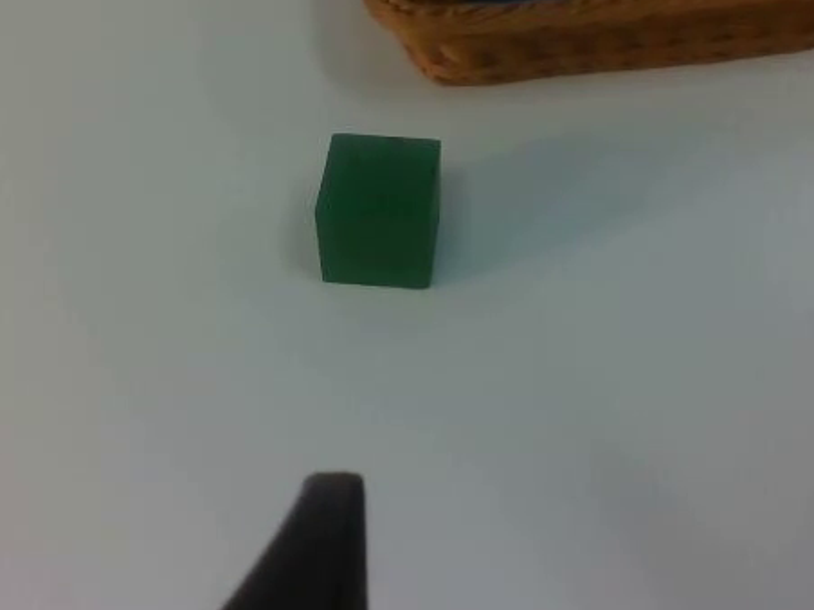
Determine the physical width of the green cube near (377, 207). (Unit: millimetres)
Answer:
Approximately 52 mm.
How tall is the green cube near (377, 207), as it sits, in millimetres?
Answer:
Its top is 50 mm up.
